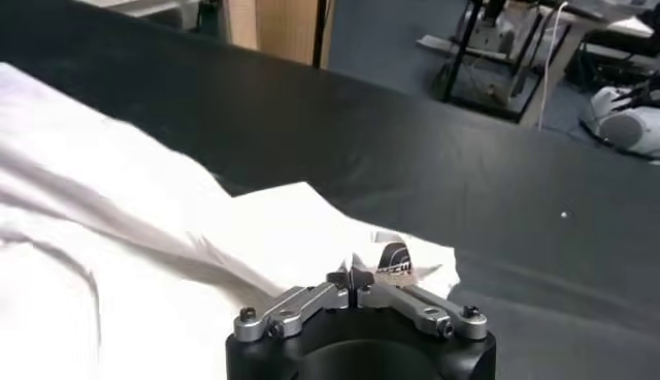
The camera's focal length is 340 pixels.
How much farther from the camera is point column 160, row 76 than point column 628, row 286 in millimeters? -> 188 millimetres
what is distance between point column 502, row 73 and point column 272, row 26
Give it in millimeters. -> 2148 millimetres
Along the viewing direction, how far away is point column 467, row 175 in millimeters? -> 401 millimetres
